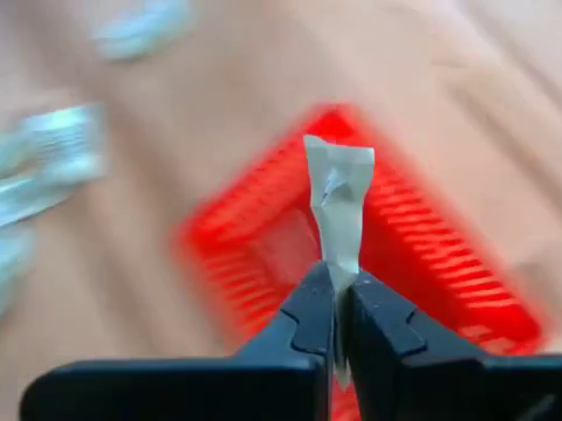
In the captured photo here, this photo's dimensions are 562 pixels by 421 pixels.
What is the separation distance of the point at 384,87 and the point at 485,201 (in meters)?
0.096

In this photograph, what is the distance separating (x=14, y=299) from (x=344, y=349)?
266 millimetres

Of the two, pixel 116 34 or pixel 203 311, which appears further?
pixel 116 34

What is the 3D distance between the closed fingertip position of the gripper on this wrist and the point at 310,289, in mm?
25

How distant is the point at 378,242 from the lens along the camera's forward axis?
21.9 cm

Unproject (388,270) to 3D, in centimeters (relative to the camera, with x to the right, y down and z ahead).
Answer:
(6.2, 3.5, 21.7)

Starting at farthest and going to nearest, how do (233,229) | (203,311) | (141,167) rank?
(141,167)
(203,311)
(233,229)

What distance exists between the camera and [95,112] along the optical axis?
281 millimetres

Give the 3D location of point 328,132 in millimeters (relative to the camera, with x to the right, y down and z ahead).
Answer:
(25, -40, 195)

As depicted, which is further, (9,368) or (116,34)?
(116,34)

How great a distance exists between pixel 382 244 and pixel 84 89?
0.789ft

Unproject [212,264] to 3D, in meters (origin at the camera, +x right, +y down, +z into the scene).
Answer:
(-0.038, 0.031, 0.217)

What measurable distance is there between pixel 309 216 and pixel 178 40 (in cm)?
16.6

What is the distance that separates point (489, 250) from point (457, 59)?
0.405 ft

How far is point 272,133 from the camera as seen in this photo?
25.2 cm

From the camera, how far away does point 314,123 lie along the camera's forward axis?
0.197 metres

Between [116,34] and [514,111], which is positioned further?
[116,34]

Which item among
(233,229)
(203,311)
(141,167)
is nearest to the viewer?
(233,229)

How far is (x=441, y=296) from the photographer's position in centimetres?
20.3

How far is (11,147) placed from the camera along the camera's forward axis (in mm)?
289

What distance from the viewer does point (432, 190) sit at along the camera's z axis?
0.226 metres

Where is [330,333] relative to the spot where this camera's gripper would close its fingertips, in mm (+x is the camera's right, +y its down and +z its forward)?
(-8, 3, -42)

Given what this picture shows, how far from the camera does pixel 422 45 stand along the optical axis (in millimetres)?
243

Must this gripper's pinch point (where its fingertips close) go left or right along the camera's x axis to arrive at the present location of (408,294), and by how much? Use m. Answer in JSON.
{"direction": "right", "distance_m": 0.056}

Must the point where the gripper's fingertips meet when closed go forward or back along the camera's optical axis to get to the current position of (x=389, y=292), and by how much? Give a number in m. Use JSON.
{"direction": "back", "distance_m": 0.025}

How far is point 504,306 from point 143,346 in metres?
0.209

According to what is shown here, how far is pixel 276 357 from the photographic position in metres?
0.058
